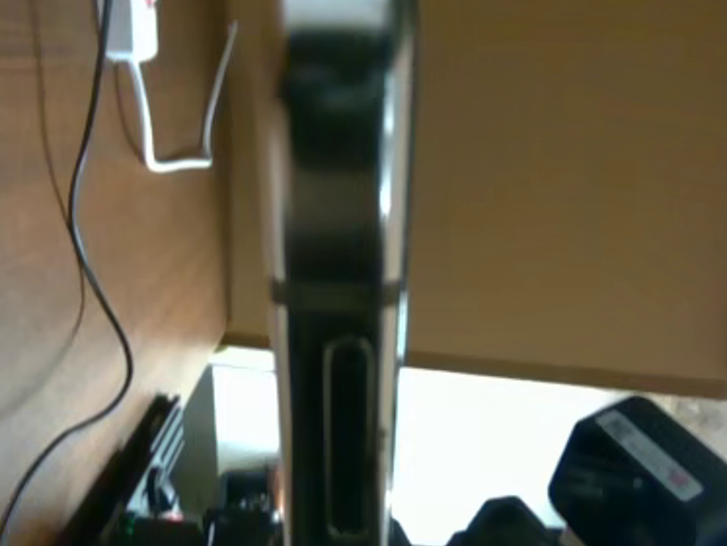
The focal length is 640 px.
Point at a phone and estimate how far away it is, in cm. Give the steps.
Pixel: (344, 266)
Edge pixels: (274, 322), (401, 324)
Span in the image = √((401 − 274)² + (324 − 322)²) = 127 px
Physical span ≈ 1.1 cm
Depth = focal length × physical span ÷ span in the image = 640 × 1.1 ÷ 127 = 5.5 cm
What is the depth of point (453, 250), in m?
0.889
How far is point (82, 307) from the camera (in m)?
0.458
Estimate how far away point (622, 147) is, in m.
0.819
